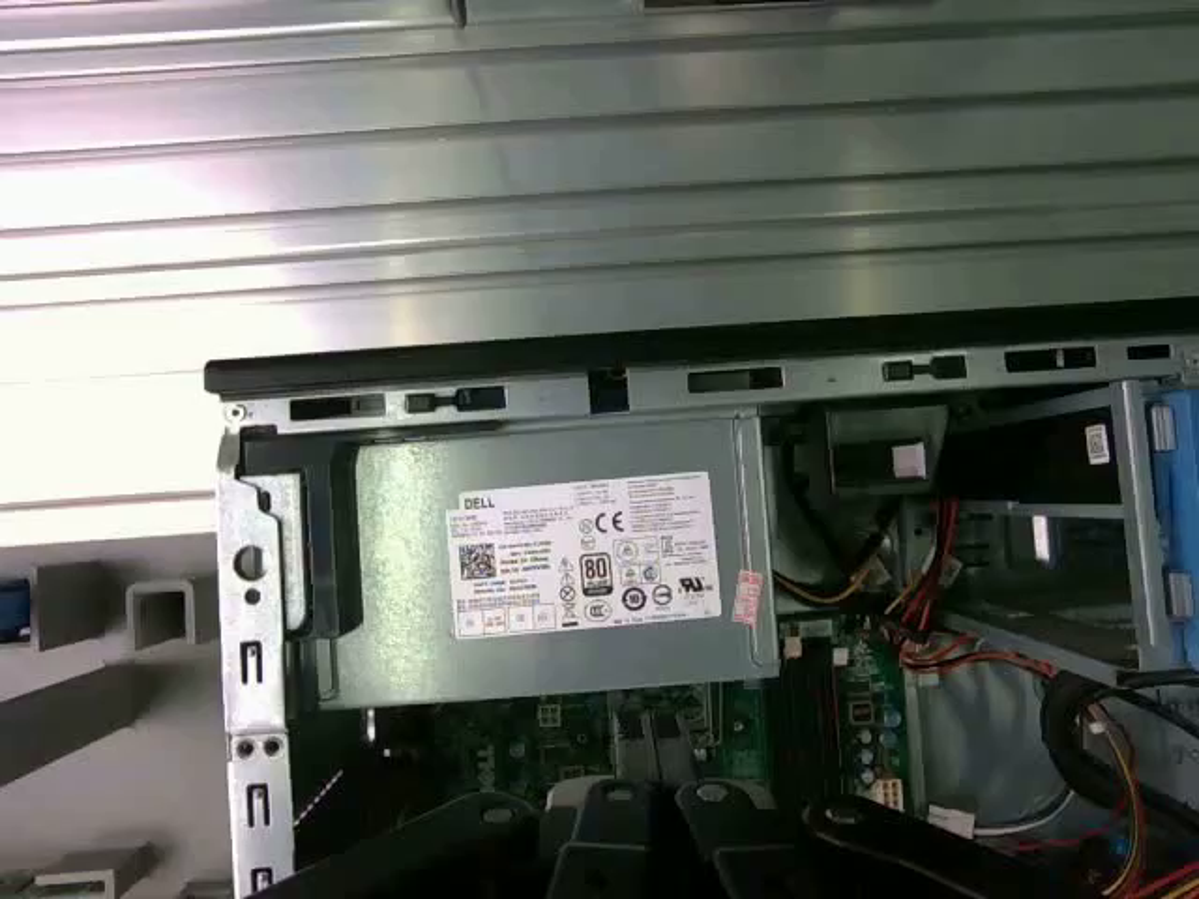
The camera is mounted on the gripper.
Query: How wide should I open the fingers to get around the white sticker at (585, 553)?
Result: About 1.7 inches.
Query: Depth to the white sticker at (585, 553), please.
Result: 8.5 inches from the camera.
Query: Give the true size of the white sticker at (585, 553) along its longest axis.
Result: Approximately 3.0 inches.
